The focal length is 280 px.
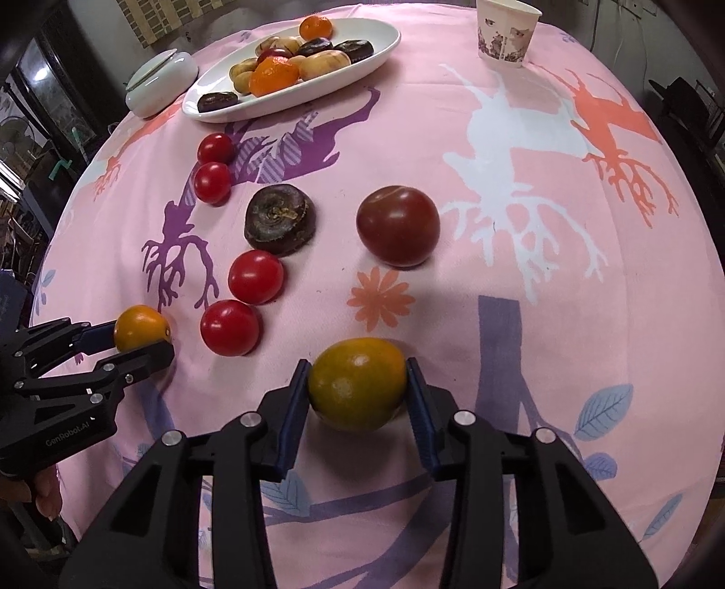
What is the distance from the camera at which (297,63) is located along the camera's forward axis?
0.180m

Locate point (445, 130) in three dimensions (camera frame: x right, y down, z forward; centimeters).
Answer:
(6.2, -11.9, 16.9)

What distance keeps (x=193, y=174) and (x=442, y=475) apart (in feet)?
0.886

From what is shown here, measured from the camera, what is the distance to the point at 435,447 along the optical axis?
0.070 meters

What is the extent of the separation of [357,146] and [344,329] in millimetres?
127

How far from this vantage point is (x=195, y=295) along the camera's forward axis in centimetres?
15.9

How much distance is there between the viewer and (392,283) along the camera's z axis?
0.459 ft

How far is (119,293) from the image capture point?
0.176m

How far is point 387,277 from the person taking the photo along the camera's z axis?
141mm

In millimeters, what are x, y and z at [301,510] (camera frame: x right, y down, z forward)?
(-29, 110, 109)

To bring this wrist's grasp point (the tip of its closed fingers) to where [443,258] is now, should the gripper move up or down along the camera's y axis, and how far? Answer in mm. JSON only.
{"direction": "up", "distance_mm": 56}

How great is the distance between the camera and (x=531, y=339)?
119mm

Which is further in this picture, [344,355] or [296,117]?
[296,117]

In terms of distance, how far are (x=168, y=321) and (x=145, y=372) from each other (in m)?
0.048

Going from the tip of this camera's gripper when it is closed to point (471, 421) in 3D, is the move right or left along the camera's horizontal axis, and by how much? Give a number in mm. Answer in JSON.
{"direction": "right", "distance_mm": 33}

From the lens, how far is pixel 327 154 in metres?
0.176

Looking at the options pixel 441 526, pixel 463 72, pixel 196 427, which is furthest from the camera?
pixel 463 72

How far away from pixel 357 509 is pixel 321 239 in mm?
146

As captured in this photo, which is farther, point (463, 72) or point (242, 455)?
point (463, 72)

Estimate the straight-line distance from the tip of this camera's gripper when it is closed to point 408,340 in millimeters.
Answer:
27

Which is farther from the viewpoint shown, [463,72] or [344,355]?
[463,72]

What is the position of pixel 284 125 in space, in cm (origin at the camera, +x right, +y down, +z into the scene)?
(-6.3, -14.6, 20.0)

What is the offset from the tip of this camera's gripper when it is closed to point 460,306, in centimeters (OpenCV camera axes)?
(4.9, -3.1, 0.2)

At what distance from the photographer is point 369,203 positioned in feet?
0.406

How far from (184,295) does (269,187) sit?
91 millimetres

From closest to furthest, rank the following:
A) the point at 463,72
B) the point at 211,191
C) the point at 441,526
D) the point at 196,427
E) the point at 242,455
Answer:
the point at 242,455 < the point at 441,526 < the point at 196,427 < the point at 211,191 < the point at 463,72

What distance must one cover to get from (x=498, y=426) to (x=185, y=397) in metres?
0.174
